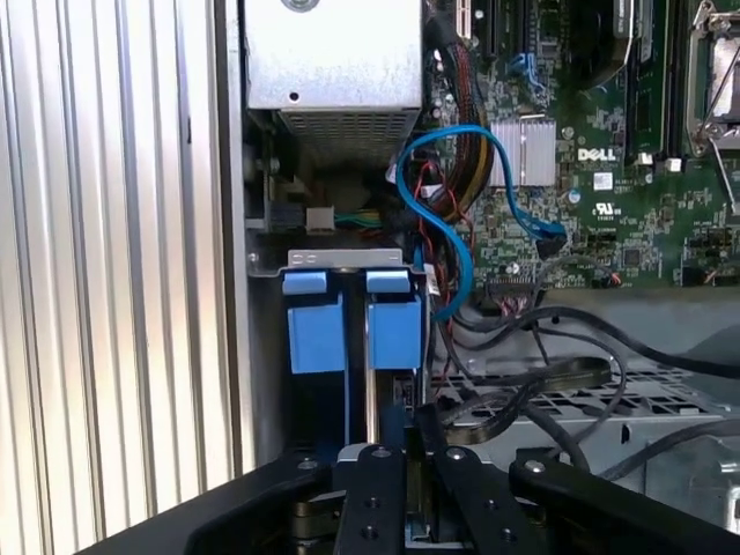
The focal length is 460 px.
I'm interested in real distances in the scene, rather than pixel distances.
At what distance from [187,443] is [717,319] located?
0.406m

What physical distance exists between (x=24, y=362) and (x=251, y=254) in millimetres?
268

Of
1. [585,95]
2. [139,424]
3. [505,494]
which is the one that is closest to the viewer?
[505,494]

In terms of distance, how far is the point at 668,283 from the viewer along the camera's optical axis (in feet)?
1.070

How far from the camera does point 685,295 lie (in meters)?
0.337

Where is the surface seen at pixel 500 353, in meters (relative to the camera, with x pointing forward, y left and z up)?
(0.334, -0.096, -0.051)

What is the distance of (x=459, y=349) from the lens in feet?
1.091

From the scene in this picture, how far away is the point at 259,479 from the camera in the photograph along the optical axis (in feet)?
0.307

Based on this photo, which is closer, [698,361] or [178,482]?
[698,361]

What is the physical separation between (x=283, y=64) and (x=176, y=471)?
0.996 feet

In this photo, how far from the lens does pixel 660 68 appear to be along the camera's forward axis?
286 mm

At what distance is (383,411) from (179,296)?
0.207 meters

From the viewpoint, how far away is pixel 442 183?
26.6 centimetres

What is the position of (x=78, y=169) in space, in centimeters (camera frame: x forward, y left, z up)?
(32.0, 20.5, 8.1)

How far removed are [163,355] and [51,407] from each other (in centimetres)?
9.1

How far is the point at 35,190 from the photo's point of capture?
0.320 metres

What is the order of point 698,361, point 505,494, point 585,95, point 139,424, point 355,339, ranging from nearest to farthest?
point 505,494 → point 355,339 → point 698,361 → point 585,95 → point 139,424

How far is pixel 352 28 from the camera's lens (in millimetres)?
160

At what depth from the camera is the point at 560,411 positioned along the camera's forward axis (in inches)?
10.27

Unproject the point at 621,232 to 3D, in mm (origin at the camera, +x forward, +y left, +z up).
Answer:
(319, -177, 36)

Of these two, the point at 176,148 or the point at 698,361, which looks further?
the point at 176,148

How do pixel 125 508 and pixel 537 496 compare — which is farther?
pixel 125 508

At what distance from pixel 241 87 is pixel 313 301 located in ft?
0.269
